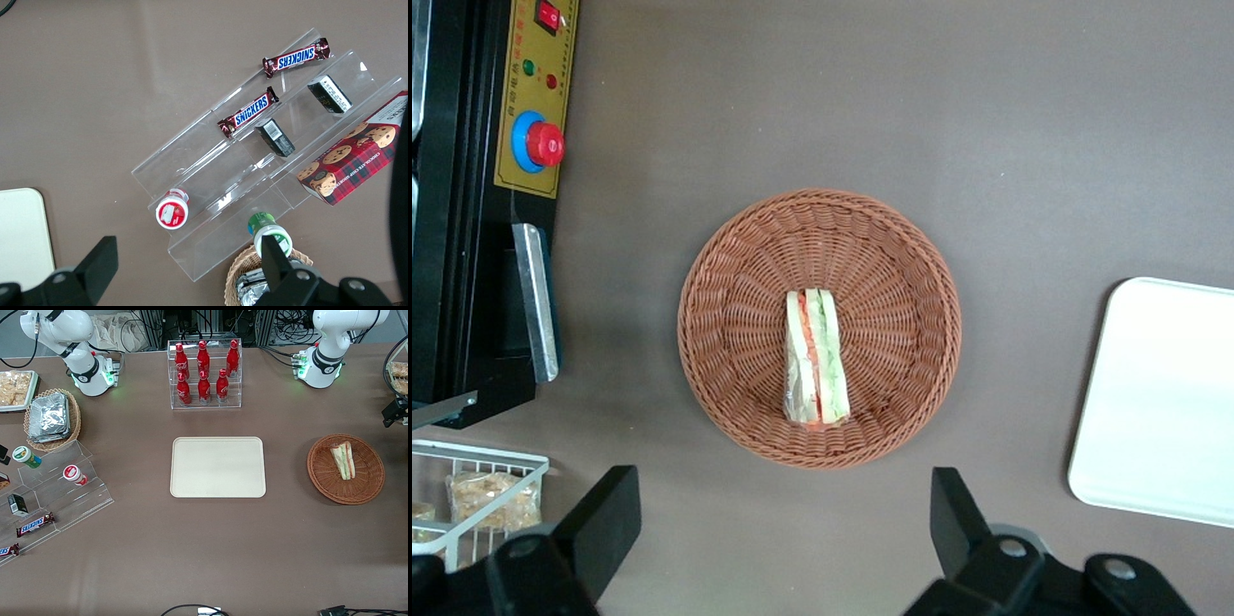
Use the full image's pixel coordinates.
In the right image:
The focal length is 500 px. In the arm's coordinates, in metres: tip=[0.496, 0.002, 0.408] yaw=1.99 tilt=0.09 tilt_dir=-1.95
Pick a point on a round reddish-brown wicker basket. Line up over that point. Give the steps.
Round reddish-brown wicker basket: pixel (721, 284)
Spot straight below the gripper: (833, 331)
Gap right in the picture ~ -0.124 m
Gap up in the picture ~ 0.046 m
Picture right, in the arm's axes = (cos(yaw), sin(yaw)) = (cos(1.99), sin(1.99)) = (-0.407, 0.913)
Picture up, in the arm's axes = (-sin(yaw), cos(yaw)) = (-0.913, -0.407)
Move = gap right * picture right + gap up * picture up = -0.124 * (-0.407, 0.913) + 0.046 * (-0.913, -0.407) = (0.008, -0.132) m
New position = tip + move = (0.496, 0.002) + (0.008, -0.132) = (0.504, -0.130) m
Length of the move = sqrt(0.008**2 + (-0.132)**2) = 0.132 m
Lined up before moving (within 0.02 m)? 0.132 >= 0.02, so no
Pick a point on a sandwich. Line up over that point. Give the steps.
Sandwich: pixel (817, 358)
Spot straight below the gripper: (833, 331)
Gap right in the picture ~ -0.015 m
Gap up in the picture ~ -0.023 m
Picture right, in the arm's axes = (cos(yaw), sin(yaw)) = (cos(1.99), sin(1.99)) = (-0.407, 0.913)
Picture up, in the arm's axes = (-sin(yaw), cos(yaw)) = (-0.913, -0.407)
Move = gap right * picture right + gap up * picture up = -0.015 * (-0.407, 0.913) + (-0.023) * (-0.913, -0.407) = (0.027, -0.004) m
New position = tip + move = (0.496, 0.002) + (0.027, -0.004) = (0.523, -0.002) m
Length of the move = sqrt(0.027**2 + (-0.004)**2) = 0.027 m
Lined up before moving (within 0.02 m)? 0.027 >= 0.02, so no
